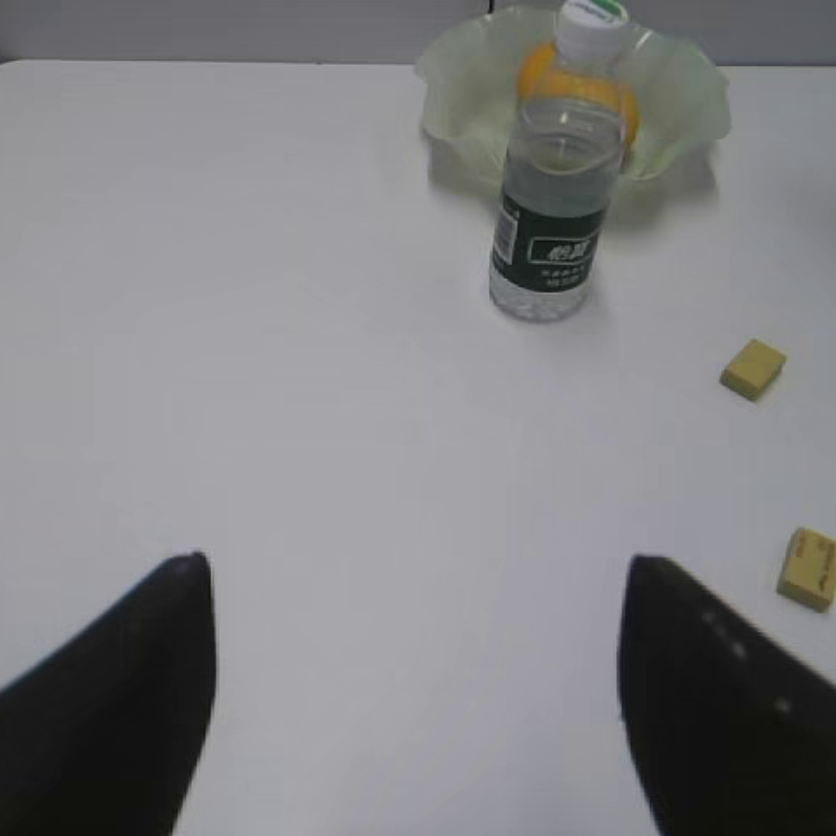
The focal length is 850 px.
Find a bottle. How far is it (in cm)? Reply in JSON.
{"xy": [566, 143], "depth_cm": 42.3}
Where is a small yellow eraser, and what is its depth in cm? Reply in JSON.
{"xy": [815, 556], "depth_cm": 38.9}
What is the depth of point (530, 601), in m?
0.38
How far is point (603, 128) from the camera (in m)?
0.42
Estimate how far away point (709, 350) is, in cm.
49.0
